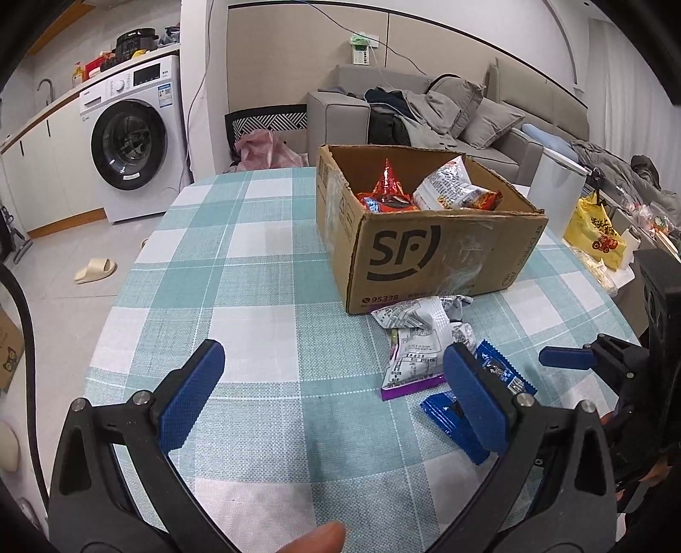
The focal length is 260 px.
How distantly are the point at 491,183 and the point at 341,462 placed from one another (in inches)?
15.18

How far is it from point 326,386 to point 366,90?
2.046 metres

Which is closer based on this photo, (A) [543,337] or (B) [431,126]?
(A) [543,337]

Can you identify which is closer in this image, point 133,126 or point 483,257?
point 483,257

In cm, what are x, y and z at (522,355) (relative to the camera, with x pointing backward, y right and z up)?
(-23.4, 21.9, -10.4)

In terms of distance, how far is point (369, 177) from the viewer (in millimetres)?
365

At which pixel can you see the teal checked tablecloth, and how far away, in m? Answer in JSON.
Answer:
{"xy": [256, 272], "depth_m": 0.323}

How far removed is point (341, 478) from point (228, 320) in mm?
194

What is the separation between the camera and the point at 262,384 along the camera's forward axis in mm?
213

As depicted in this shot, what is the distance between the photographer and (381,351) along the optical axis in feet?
0.806

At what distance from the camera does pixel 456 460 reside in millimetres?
157

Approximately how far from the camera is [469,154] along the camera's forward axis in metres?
1.351

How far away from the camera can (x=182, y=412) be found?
0.218 ft

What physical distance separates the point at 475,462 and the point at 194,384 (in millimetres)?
220

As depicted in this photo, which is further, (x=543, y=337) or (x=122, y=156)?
(x=122, y=156)

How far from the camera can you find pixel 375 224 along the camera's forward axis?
19.8 cm

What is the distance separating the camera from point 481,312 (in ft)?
0.930

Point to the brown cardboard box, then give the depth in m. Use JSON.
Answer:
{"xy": [430, 251], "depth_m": 0.228}

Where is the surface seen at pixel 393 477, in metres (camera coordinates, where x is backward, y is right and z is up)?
(-0.152, 0.047, -0.165)
